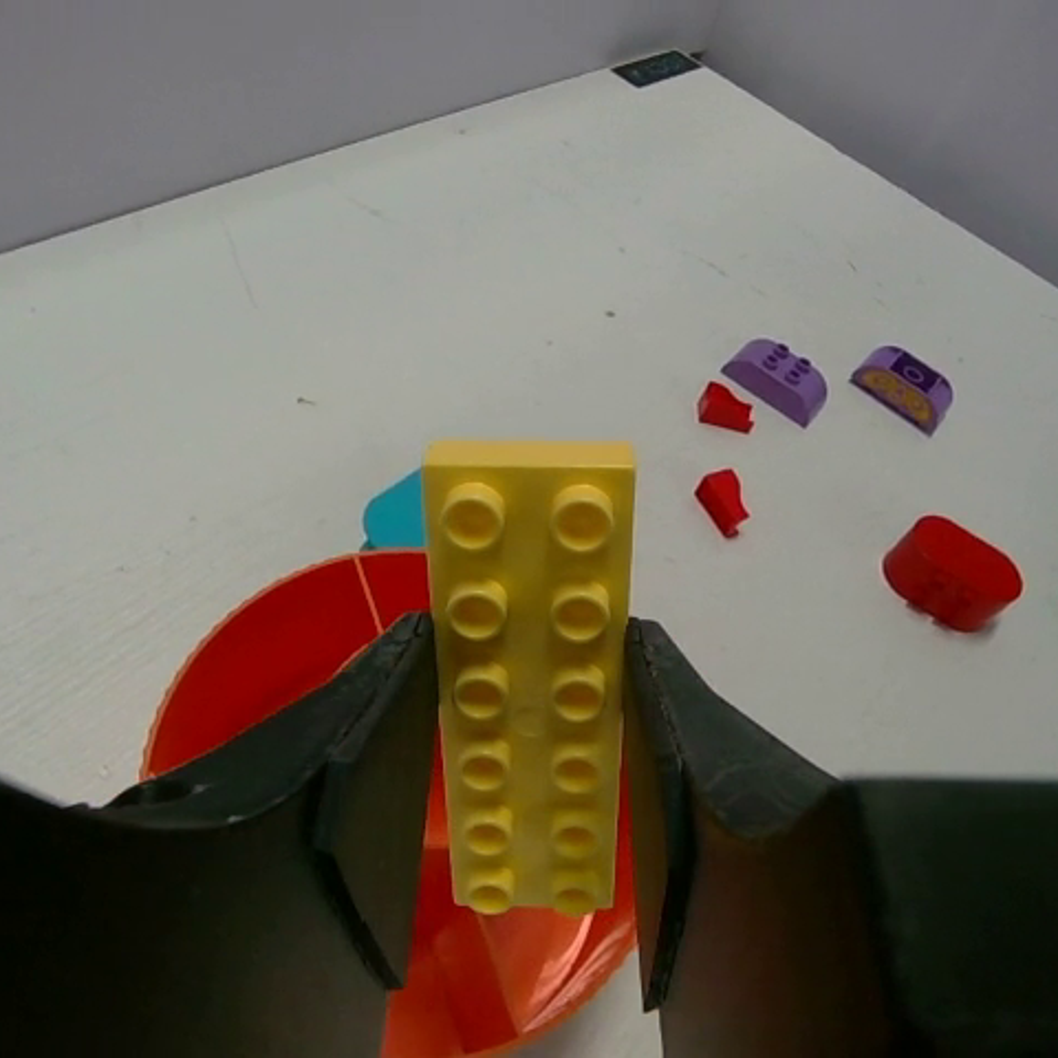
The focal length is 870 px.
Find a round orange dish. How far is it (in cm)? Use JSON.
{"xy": [494, 979], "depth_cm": 22.4}
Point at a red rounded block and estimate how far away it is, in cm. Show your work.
Pixel: (948, 574)
Edge pixels: (898, 542), (1003, 607)
Size in pixels = √((1003 - 898)² + (607 - 542)²) = 123 px
Real size ≈ 6.1 cm
Distance = focal length × real size / size in pixels = 870 × 6.1 / 123 = 43.1 cm
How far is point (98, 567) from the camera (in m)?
0.36
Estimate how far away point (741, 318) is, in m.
0.58
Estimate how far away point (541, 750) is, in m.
0.15
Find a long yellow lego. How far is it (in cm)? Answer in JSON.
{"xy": [527, 516], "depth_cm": 13.3}
